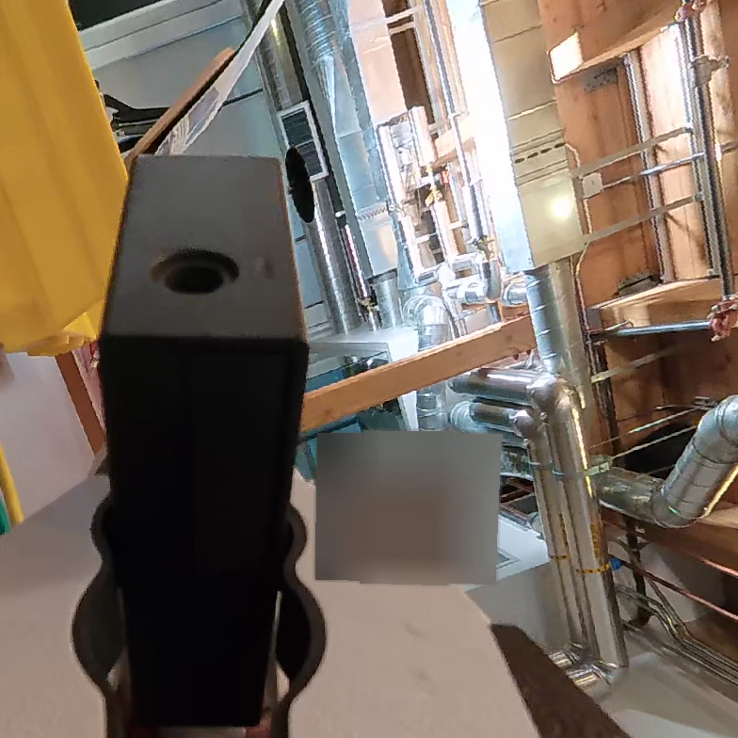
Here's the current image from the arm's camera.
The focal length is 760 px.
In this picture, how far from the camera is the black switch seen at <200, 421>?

0.09 m.

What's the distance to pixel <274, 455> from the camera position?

0.10 m.

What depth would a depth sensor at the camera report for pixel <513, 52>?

3.96 m.

